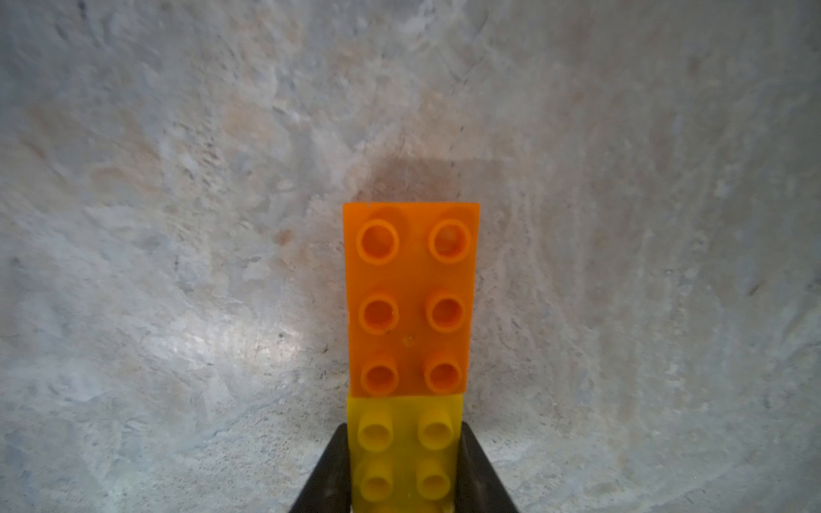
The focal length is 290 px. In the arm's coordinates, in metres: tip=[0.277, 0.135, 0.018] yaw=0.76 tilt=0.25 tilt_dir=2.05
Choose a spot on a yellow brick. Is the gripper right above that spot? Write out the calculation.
Yellow brick: at (404, 411)
Spot straight below the gripper: (401, 434)
Offset right in the picture ≈ 0.000 m
Offset up in the picture ≈ 0.018 m
Picture right, in the arm's axes = (cos(yaw), sin(yaw)) = (cos(0.76), sin(0.76)) = (0.725, 0.689)
Picture up, in the arm's axes = (-sin(yaw), cos(yaw)) = (-0.689, 0.725)
Move = offset right × picture right + offset up × picture up = 0.000 × (0.725, 0.689) + 0.018 × (-0.689, 0.725) = (-0.012, 0.013) m
Goal = tip + move = (0.277, 0.135) + (-0.012, 0.013) = (0.265, 0.148) m
Length of the move = √((-0.012)² + 0.013²) = 0.018 m
Lined up (within 0.02 m)? 0.018 < 0.02, so yes
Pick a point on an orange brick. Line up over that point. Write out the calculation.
Orange brick: at (411, 293)
Spot straight below the gripper: (401, 434)
Offset right in the picture ≈ 0.001 m
Offset up in the picture ≈ 0.050 m
Picture right, in the arm's axes = (cos(yaw), sin(yaw)) = (cos(0.76), sin(0.76)) = (0.725, 0.689)
Picture up, in the arm's axes = (-sin(yaw), cos(yaw)) = (-0.689, 0.725)
Move = offset right × picture right + offset up × picture up = 0.001 × (0.725, 0.689) + 0.050 × (-0.689, 0.725) = (-0.034, 0.037) m
Goal = tip + move = (0.277, 0.135) + (-0.034, 0.037) = (0.243, 0.172) m
Length of the move = √((-0.034)² + 0.037²) = 0.050 m
Lined up before the move (within 0.02 m)? 0.050 ≥ 0.02, so no
